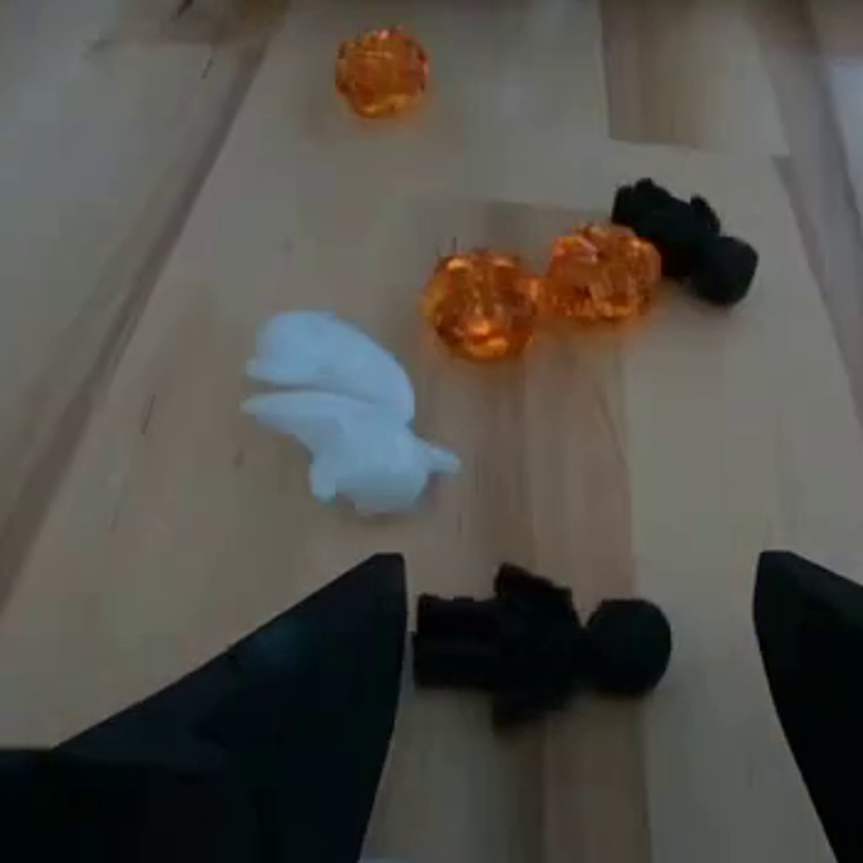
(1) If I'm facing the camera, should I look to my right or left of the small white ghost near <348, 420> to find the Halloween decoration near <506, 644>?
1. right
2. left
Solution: 2. left
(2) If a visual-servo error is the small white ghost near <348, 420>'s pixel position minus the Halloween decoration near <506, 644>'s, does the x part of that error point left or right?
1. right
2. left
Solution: 2. left
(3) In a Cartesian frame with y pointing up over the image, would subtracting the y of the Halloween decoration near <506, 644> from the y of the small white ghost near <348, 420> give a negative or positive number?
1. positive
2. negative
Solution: 1. positive
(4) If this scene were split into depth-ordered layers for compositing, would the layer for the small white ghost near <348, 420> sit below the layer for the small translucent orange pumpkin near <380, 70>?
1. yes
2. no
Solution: 2. no
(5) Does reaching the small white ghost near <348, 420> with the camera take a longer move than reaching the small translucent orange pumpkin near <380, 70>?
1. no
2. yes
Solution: 1. no
